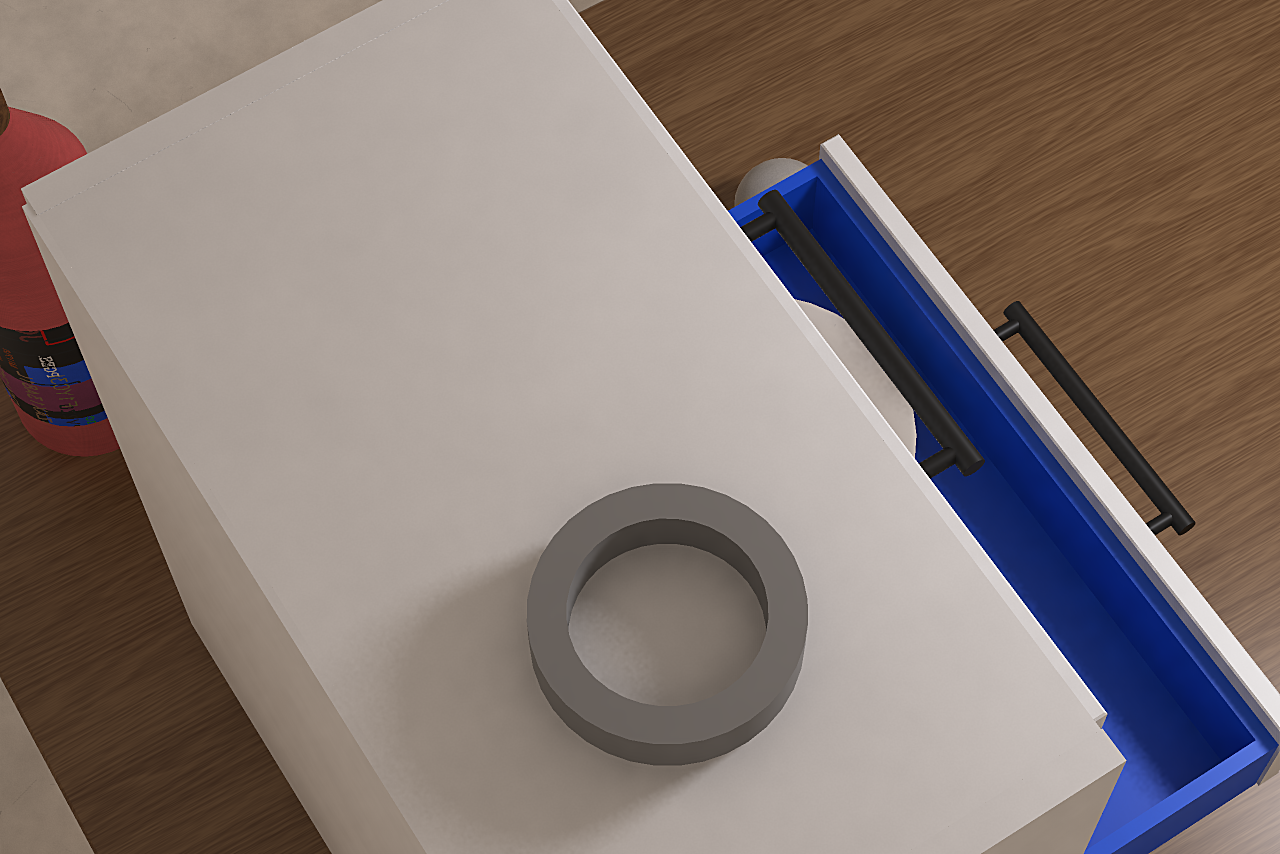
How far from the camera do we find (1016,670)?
1052 mm

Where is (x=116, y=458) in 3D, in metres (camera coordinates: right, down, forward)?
(-0.304, 0.018, 1.605)

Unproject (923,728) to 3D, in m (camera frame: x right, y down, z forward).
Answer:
(0.107, 0.114, 1.042)

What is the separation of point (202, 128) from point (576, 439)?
215 mm

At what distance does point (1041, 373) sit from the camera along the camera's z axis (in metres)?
1.626

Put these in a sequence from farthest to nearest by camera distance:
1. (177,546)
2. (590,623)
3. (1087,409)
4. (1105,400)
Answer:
(1105,400) → (1087,409) → (177,546) → (590,623)

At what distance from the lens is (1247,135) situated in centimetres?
169.6

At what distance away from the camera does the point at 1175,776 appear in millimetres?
1404

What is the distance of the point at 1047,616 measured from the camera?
1443 mm

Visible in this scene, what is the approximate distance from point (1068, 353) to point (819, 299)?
0.188 metres

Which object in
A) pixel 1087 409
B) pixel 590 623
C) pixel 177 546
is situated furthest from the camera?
pixel 1087 409

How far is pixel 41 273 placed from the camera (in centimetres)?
141.8

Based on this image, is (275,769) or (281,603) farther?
(275,769)

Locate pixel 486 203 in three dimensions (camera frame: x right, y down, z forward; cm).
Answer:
(-6.4, -9.3, 114.4)

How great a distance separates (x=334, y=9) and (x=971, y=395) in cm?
117.6

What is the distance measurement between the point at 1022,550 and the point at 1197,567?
161 mm

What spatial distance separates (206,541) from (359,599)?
140 mm

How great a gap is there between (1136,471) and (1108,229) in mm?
272

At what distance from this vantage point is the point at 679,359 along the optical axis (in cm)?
111.1

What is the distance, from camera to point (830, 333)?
4.914 feet

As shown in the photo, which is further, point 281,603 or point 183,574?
point 183,574

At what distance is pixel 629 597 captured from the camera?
3.497 ft

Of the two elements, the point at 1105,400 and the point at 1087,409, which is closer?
the point at 1087,409
